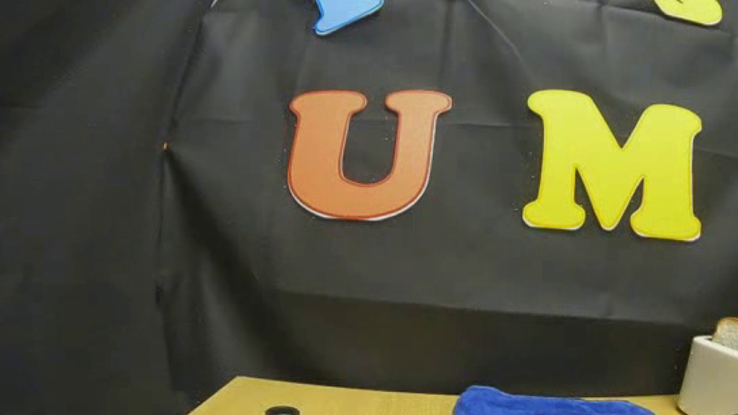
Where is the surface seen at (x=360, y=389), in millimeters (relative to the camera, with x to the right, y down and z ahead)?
(-22, 353, 686)

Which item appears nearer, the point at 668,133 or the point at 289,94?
the point at 668,133

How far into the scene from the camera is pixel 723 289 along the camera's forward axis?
57.5 cm

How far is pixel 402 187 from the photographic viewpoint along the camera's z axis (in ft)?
2.51

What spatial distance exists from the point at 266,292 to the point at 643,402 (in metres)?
0.73

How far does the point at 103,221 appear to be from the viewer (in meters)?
0.69

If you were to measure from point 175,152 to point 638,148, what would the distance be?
882 mm

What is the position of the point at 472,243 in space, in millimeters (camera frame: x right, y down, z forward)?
(173, 66, 710)

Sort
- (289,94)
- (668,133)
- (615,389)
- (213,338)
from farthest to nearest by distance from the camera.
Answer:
(289,94) → (213,338) → (668,133) → (615,389)

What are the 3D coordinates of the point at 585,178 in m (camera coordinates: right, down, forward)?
(0.369, -0.073, 0.689)

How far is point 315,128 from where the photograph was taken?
83.8cm

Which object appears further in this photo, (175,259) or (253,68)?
(253,68)

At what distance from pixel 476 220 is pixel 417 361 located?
29.4 cm

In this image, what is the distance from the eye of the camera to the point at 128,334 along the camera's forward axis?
2.290 feet

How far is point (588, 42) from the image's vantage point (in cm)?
74.8

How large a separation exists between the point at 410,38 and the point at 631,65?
17.72 inches

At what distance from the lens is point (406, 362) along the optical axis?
692 mm

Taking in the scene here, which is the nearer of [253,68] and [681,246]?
[681,246]

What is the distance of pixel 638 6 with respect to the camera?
2.433 ft

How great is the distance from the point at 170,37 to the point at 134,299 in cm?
63.5

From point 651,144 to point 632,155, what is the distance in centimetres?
5.0

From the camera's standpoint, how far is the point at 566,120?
2.364 feet

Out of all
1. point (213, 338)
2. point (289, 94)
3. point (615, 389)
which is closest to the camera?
point (615, 389)
